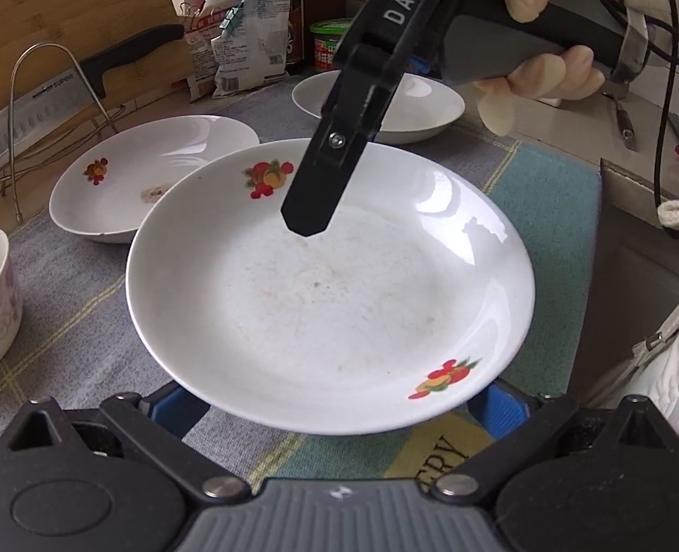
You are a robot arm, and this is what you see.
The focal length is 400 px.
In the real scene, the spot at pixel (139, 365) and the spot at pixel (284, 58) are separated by 0.445 m, point to point.
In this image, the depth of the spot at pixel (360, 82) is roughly 0.103 m.
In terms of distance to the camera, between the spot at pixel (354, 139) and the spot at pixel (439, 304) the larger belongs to the spot at pixel (439, 304).
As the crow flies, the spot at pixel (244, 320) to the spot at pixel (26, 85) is 0.344 m.
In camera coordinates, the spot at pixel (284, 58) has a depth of 0.479 m.
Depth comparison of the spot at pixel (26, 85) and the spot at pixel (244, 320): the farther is the spot at pixel (26, 85).
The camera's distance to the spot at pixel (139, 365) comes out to 0.198 m.
